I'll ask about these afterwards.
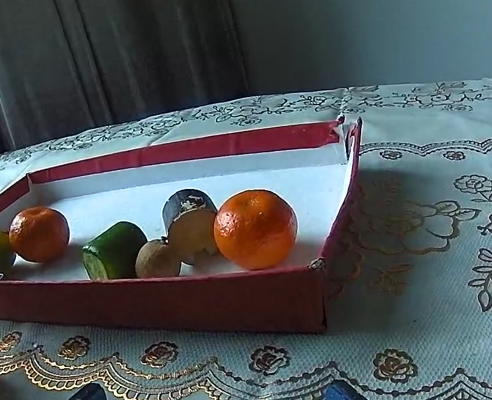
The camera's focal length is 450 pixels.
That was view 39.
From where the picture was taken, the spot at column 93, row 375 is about 0.195 meters away.
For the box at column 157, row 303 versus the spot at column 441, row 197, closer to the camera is the box at column 157, row 303.
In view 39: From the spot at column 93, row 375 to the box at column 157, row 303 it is 0.047 meters.
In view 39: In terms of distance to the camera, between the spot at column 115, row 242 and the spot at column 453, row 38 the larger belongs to the spot at column 453, row 38.
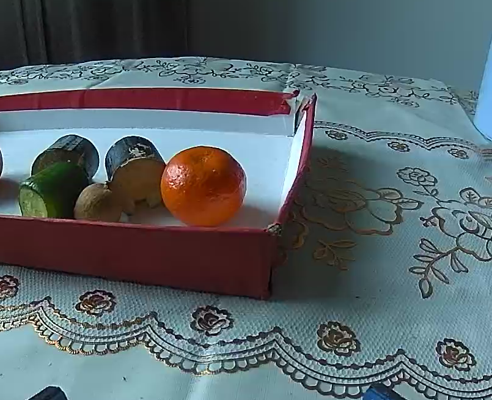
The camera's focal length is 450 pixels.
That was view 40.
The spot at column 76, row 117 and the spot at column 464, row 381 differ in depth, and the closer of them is the spot at column 464, row 381.
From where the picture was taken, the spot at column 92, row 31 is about 1.054 meters away.
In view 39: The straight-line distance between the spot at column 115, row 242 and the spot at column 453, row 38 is 1.008 meters.
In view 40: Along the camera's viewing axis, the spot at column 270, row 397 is 0.151 meters out.
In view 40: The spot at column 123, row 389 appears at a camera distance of 0.151 meters.
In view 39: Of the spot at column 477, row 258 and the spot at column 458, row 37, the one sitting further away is the spot at column 458, row 37.
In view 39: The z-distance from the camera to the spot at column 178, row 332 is 0.211 meters.
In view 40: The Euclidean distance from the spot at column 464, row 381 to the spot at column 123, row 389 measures 0.134 meters.
